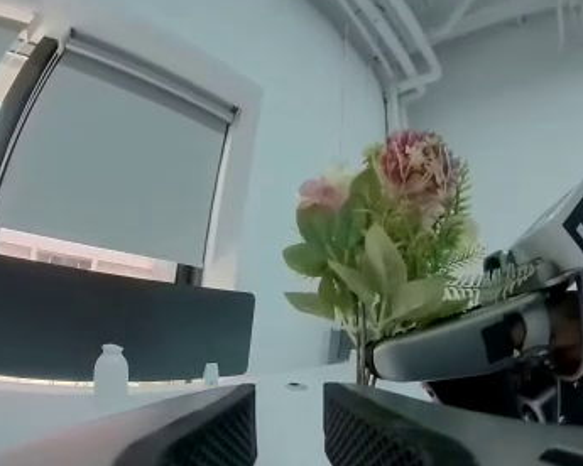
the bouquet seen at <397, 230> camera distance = 140 mm.
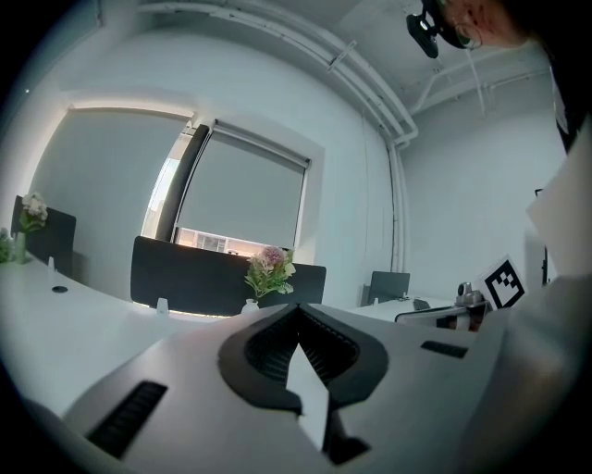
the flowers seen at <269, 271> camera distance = 396 mm.
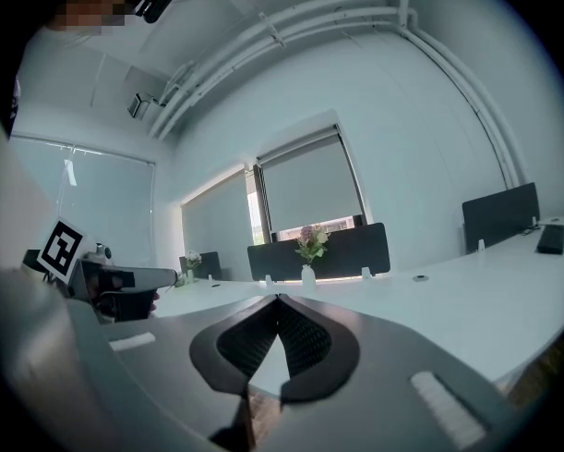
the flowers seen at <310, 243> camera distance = 570 mm.
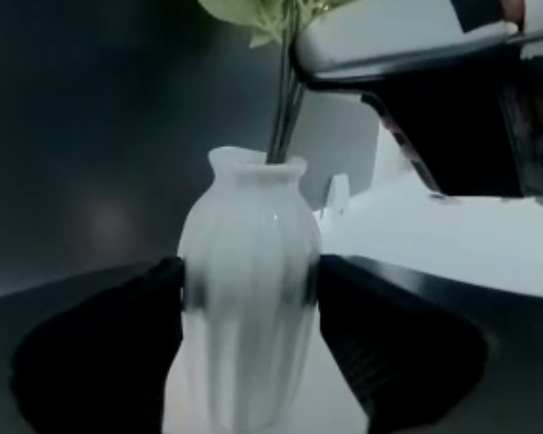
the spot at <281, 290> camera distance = 99 mm.
